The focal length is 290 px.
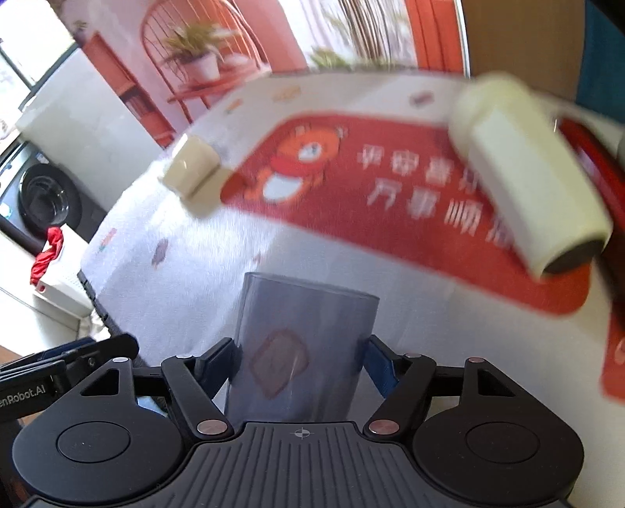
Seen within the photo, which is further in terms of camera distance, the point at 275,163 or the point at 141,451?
the point at 275,163

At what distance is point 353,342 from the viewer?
0.12 m

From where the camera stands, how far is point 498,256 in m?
0.17

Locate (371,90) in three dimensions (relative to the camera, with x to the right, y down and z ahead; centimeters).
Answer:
(10.1, -25.5, 34.0)

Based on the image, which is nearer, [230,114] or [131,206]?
[131,206]

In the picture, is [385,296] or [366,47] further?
[366,47]

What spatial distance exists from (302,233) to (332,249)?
0.03 metres

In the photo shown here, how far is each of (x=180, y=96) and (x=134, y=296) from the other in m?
0.88

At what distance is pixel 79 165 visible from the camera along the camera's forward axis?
1363 mm

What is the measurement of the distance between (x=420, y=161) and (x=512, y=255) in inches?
4.93

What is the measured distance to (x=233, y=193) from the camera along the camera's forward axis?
0.32 metres

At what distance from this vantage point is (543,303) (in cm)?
14.4

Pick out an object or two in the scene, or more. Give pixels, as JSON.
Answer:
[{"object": "clear grey-tinted cup", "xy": [300, 347]}]

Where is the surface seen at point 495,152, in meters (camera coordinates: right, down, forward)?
(0.129, -0.079, 0.147)

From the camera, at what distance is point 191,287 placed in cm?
26.6

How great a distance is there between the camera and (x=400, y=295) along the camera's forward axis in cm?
19.1

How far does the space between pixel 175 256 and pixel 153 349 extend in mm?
104

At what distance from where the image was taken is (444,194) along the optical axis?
0.710 feet
